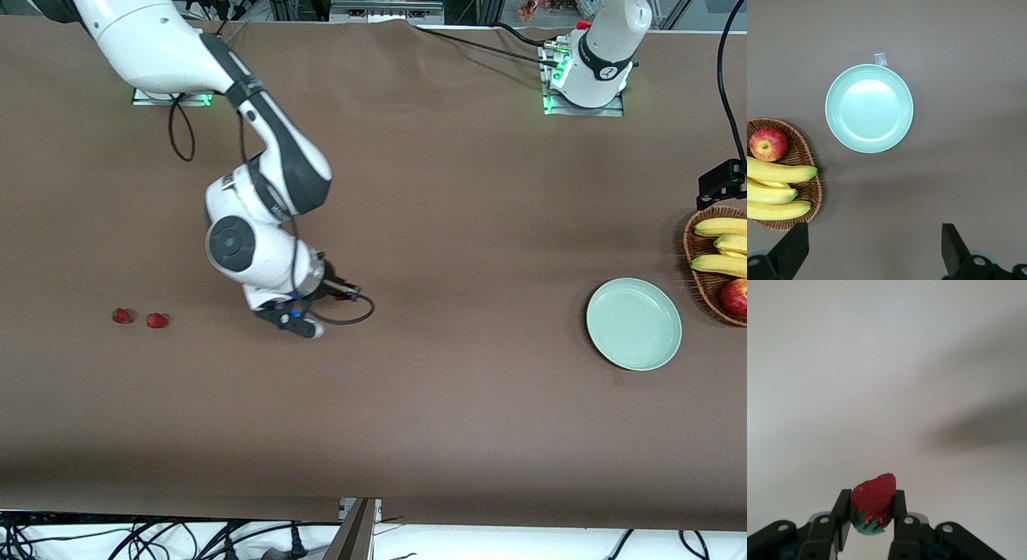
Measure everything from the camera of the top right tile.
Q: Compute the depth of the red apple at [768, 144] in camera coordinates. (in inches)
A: 18.9 in
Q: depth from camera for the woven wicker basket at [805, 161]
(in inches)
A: 21.1 in
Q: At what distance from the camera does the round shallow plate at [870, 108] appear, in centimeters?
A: 52.4 cm
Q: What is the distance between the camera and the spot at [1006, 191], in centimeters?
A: 55.8 cm
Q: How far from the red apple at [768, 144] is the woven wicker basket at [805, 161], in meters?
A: 0.091 m
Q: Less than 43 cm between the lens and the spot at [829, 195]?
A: no
